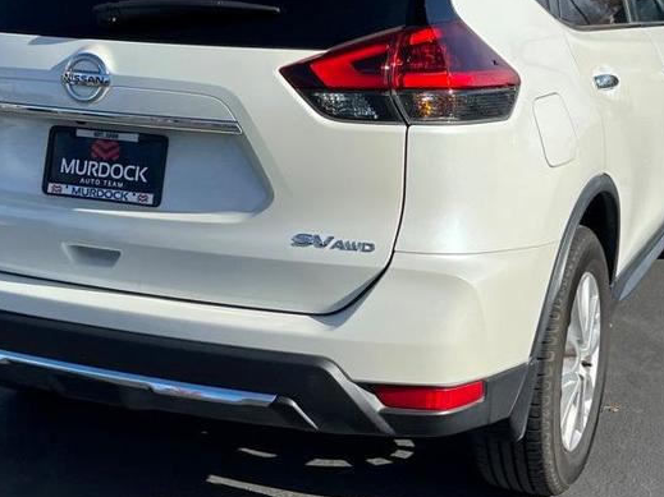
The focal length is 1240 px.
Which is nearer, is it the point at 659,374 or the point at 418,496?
the point at 418,496

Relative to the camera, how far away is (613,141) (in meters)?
3.83

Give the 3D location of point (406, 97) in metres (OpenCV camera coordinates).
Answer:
(0.18, -0.36, 2.94)

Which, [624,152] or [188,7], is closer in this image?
[188,7]

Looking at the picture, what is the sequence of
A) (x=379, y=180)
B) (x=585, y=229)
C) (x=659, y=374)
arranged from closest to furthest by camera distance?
(x=379, y=180), (x=585, y=229), (x=659, y=374)

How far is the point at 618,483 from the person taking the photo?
3.86 m

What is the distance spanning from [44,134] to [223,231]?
1.88 ft

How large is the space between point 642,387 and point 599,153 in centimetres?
130

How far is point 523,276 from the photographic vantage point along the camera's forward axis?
123 inches

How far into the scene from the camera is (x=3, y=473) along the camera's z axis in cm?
387

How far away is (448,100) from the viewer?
9.69 feet

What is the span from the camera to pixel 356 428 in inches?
121

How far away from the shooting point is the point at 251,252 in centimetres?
300

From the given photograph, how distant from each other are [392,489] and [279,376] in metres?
0.97

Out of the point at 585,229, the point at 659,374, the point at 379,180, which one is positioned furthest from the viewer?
the point at 659,374

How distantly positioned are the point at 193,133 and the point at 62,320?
59 cm

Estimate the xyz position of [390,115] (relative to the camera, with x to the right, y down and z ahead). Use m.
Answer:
(0.14, -0.31, 2.94)

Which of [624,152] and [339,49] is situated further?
[624,152]

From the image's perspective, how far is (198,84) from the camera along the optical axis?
9.82 feet

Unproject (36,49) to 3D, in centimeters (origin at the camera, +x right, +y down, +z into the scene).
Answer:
(-77, -52, 319)

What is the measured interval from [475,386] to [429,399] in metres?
0.13

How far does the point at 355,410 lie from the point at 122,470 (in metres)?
1.18

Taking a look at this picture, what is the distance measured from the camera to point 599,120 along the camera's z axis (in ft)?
12.1
